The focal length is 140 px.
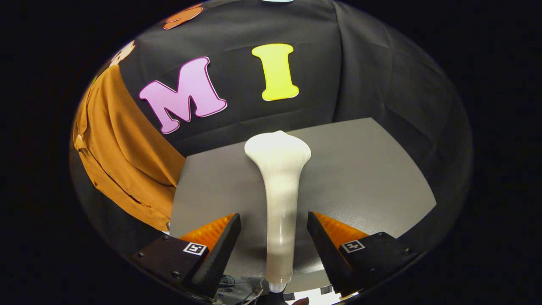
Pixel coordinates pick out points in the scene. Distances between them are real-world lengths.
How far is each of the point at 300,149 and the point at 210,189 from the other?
0.18 m

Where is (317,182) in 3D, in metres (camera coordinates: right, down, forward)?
(0.066, 0.043, 0.203)

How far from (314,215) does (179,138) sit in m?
0.75

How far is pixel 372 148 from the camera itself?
8.64 inches

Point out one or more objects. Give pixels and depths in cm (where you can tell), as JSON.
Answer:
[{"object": "white garment steamer", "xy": [278, 157]}, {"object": "orange garment", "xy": [123, 156]}, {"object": "grey table", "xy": [364, 169], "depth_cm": 19.9}]

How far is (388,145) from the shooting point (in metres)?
0.21

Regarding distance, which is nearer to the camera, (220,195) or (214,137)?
(220,195)

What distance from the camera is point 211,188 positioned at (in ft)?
0.74

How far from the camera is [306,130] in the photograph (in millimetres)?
286

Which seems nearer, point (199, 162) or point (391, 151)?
point (391, 151)

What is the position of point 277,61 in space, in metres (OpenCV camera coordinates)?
(0.013, -0.434, 0.413)

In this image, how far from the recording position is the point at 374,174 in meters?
0.19

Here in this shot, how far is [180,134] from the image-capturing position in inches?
23.21

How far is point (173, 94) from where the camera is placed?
0.42 metres

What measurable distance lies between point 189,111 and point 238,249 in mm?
631

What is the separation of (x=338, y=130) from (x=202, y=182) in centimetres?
30.5

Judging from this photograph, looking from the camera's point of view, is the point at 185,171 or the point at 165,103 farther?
the point at 165,103

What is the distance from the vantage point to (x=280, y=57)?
0.40m
